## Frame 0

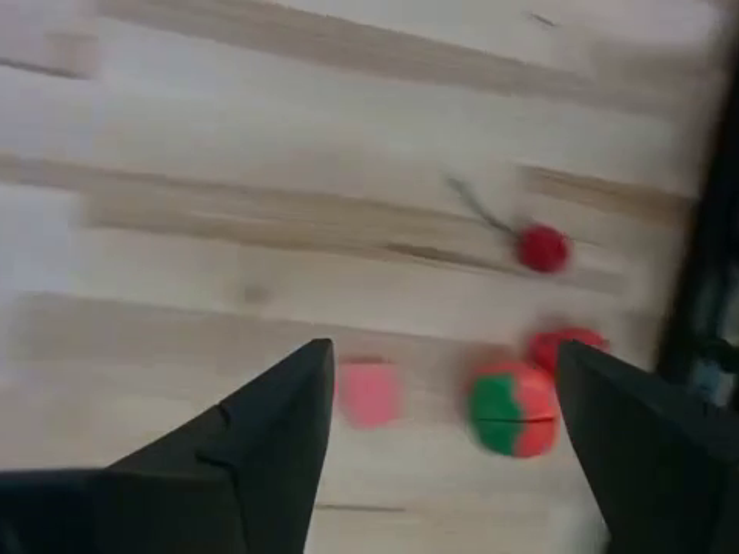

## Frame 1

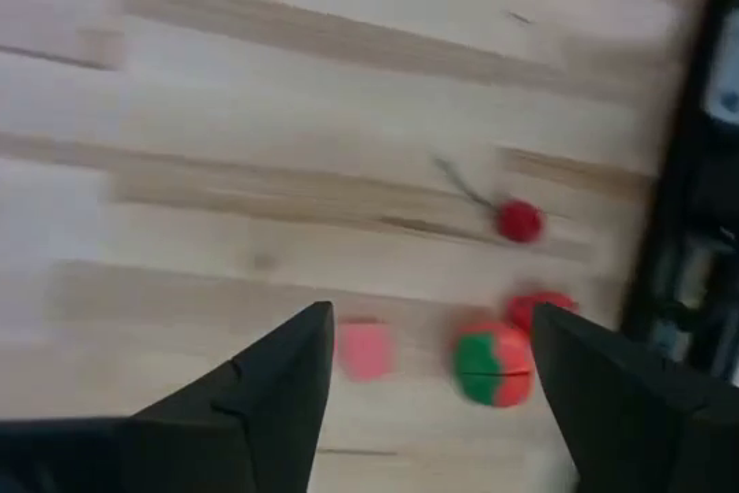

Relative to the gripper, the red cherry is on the right.
